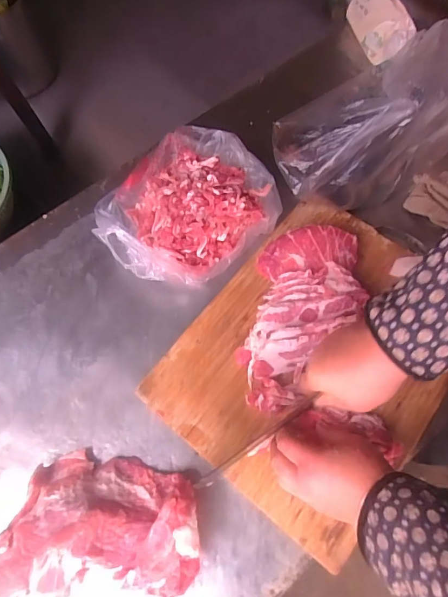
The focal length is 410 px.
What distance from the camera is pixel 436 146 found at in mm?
629

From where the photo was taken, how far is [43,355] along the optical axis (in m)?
0.57

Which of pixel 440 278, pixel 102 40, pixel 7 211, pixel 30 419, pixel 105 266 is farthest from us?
pixel 102 40

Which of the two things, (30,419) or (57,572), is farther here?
(30,419)

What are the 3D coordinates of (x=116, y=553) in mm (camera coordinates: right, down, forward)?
(-115, 265, 450)

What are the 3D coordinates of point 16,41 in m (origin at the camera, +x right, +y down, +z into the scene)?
(-0.748, -0.929, 1.390)

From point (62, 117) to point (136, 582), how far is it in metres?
1.55

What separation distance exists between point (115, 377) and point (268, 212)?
12.47 inches

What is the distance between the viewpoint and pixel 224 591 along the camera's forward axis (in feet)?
1.54

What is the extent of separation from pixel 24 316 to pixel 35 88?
4.499 ft

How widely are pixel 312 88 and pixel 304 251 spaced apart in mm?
348

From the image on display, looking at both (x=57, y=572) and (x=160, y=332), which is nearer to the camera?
(x=57, y=572)

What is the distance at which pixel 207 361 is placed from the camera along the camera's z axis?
0.54 m

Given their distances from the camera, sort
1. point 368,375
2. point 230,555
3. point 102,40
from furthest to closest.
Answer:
1. point 102,40
2. point 230,555
3. point 368,375

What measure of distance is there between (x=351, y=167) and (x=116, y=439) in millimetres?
469

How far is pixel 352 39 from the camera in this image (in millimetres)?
755

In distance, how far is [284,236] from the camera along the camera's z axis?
0.58 metres

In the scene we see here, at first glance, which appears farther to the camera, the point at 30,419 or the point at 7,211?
the point at 7,211

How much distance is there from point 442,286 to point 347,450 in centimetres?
18.6

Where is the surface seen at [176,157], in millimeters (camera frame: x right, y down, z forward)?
(-78, -231, 646)

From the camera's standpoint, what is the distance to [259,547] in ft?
1.59

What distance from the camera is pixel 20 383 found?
56.0cm

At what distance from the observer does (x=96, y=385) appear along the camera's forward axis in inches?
21.93
